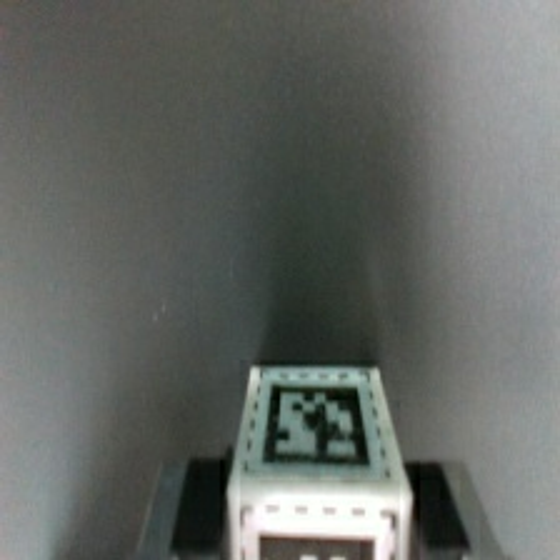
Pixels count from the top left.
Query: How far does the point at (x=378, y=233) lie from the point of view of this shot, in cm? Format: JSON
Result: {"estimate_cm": 9.2}
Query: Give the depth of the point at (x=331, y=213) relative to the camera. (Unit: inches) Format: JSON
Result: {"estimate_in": 3.6}
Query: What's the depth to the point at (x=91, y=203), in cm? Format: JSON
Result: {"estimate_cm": 9.4}
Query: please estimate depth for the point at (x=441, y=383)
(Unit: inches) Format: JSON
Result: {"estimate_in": 3.8}
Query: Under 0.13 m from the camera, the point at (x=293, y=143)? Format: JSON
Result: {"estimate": true}
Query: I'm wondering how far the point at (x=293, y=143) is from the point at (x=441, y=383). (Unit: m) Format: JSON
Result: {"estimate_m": 0.048}
